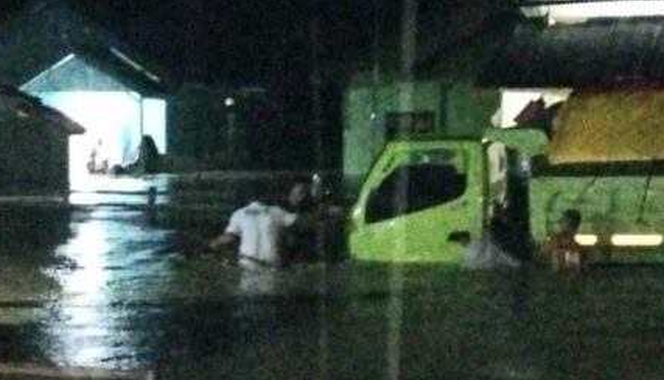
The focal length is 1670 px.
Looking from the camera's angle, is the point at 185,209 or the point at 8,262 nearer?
the point at 8,262

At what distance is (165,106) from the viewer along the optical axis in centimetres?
6264

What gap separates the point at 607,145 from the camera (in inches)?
857

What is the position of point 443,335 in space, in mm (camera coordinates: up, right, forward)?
(-1329, 1024, 15267)

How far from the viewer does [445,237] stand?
21485 millimetres

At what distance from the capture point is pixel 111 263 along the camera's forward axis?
2314 cm

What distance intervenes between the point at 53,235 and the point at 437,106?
16.8 meters

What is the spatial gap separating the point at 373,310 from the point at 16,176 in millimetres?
34644

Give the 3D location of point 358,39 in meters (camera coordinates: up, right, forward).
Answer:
(5.20, 0.92, 57.81)

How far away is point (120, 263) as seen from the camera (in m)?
23.1

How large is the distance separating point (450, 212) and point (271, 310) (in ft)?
15.5

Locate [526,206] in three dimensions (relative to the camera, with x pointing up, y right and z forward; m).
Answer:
(-0.23, 2.70, 23.20)

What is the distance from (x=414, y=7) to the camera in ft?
171

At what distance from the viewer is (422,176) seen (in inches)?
869

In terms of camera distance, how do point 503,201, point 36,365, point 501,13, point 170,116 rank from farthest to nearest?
point 170,116 > point 501,13 > point 503,201 > point 36,365

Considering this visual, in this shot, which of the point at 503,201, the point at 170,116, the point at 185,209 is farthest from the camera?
the point at 170,116

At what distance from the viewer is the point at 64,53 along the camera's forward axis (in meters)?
60.1

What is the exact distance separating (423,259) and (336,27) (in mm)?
41652

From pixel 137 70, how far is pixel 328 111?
11026mm

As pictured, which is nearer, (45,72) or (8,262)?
(8,262)

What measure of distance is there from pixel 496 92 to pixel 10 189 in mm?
14283

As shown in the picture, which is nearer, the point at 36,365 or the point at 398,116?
the point at 36,365

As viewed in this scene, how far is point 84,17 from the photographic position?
62.4 metres
